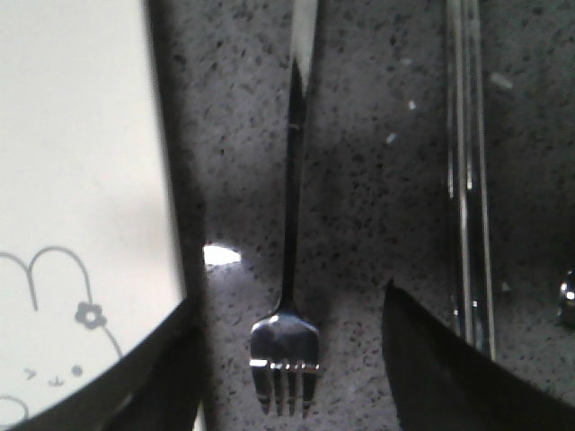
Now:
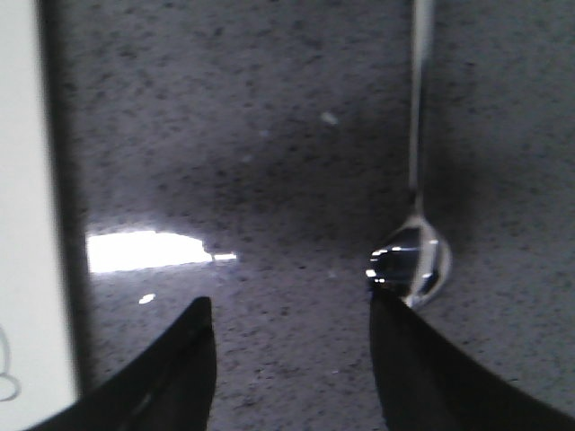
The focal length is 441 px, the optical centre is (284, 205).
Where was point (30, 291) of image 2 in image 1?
[144, 298]
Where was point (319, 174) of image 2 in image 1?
[490, 156]
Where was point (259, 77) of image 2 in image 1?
[412, 32]
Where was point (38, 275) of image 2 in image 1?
[151, 280]
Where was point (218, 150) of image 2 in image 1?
[358, 129]
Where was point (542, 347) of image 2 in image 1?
out of view
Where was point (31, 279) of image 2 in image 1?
[145, 285]
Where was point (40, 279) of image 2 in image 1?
[154, 285]
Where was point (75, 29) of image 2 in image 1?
out of view
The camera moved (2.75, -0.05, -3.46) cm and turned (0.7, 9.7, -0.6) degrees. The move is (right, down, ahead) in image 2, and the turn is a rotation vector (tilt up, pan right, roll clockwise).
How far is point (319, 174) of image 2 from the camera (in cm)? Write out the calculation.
Same point in image 1: (490, 156)
Lens distortion: small
Without the rotation = (490, 156) rotated by (-0.7, -9.7, 0.6) degrees = (405, 166)
Parallax in x = 405 - 319 = 86 px
Pixels from centre = 405 - 284 = 121 px
Depth = (focal length · move right - pixels from centre · move ahead) / parallax = (441 · 2.75 - 121 · (-3.46)) / 86 = (1212.75 - (-418.66)) / 86 = 1631.41 / 86 = 19.0 cm
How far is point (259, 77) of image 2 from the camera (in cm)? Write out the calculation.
Same point in image 1: (412, 32)
Lens distortion: small
Without the rotation = (412, 32) rotated by (-0.7, -9.7, 0.6) degrees = (335, 45)
Parallax in x = 335 - 259 = 76 px
Pixels from centre = 335 - 284 = 51 px
Depth = (focal length · move right - pixels from centre · move ahead) / parallax = (441 · 2.75 - 51 · (-3.46)) / 76 = (1212.75 - (-176.46)) / 76 = 1389.21 / 76 = 18.3 cm
